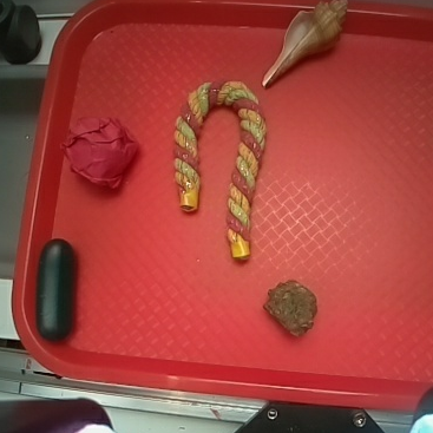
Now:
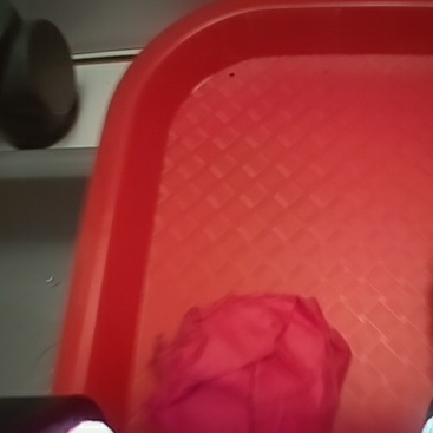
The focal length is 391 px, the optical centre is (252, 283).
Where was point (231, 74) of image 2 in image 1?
[112, 31]
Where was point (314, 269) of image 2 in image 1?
[135, 118]
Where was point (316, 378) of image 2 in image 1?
[112, 141]
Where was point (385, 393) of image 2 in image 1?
[154, 164]
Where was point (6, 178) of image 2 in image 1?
[7, 78]
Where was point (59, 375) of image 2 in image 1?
[34, 152]
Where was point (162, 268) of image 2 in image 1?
[75, 117]
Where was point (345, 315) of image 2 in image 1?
[144, 136]
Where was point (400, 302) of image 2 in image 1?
[165, 131]
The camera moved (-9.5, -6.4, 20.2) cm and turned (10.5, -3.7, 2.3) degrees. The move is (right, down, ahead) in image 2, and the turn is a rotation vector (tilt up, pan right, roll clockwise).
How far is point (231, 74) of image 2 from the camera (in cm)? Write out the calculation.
In image 1: (112, 31)
Lens distortion: too large to triangulate
Estimated depth ~ 14.6 cm
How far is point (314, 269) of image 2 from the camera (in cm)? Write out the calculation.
In image 1: (135, 118)
Lens distortion: small
Corrected for the turn = (135, 118) rotated by (-10.5, 3.7, -2.3) degrees = (163, 203)
Parallax in x = 163 - 314 = -151 px
Pixels from centre = 163 - 252 = -89 px
Depth = (focal length * move right - pixels from centre * move ahead) / parallax = (391 * (-9.5) - (-89) * 20.2) / (-151) = (-3714.5 - (-1797.8)) / (-151) = -1916.7 / (-151) = 12.7 cm
